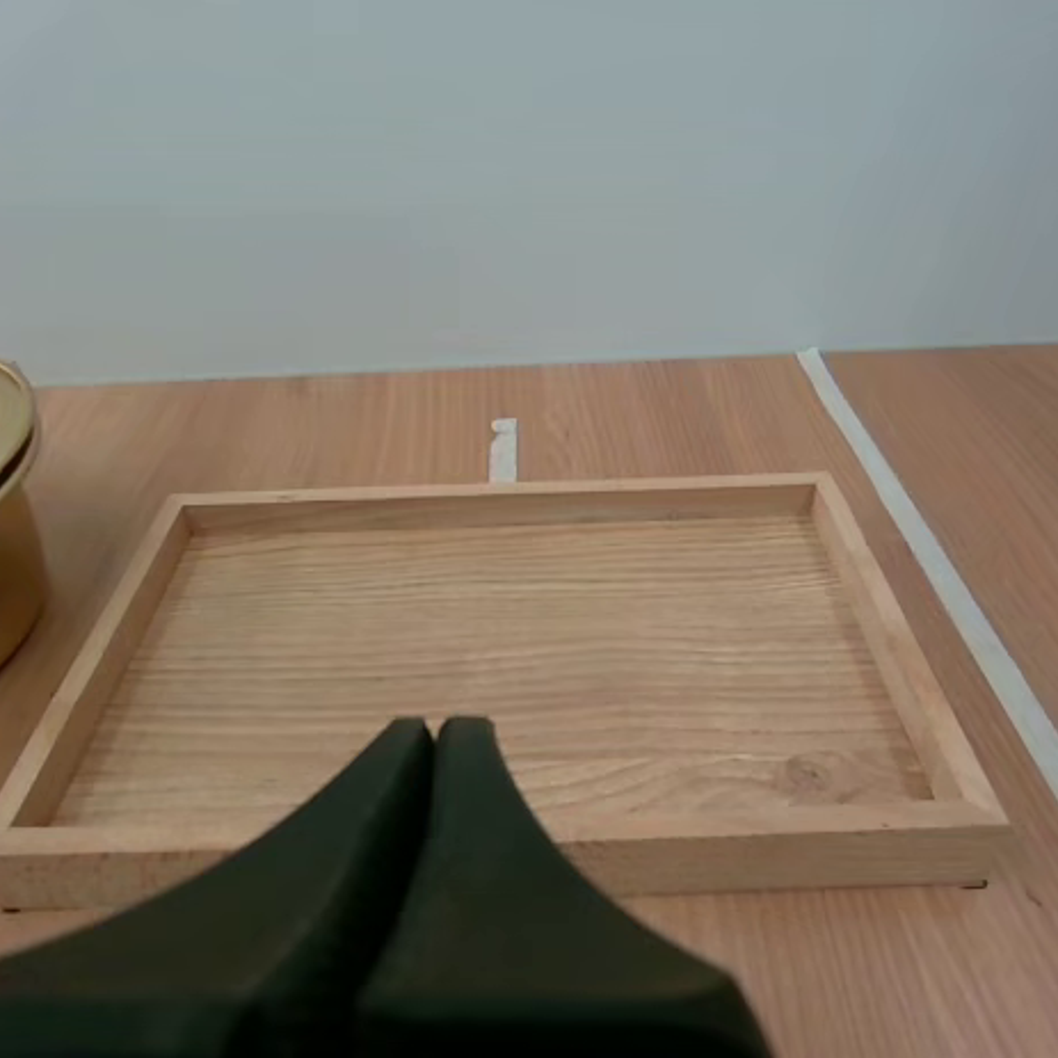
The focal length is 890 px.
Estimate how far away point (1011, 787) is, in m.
0.25
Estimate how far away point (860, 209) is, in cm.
43.2
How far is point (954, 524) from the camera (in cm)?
35.2
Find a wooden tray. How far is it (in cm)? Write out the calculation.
Pixel: (693, 659)
Endpoints: (51, 703), (933, 677)
Span in pixels = sqrt((933 - 51)^2 + (703 - 677)^2) = 882 px
Physical span ≈ 25.9 cm
Depth = focal length * physical span / span in pixels = 890 * 25.9 / 882 = 26.1 cm
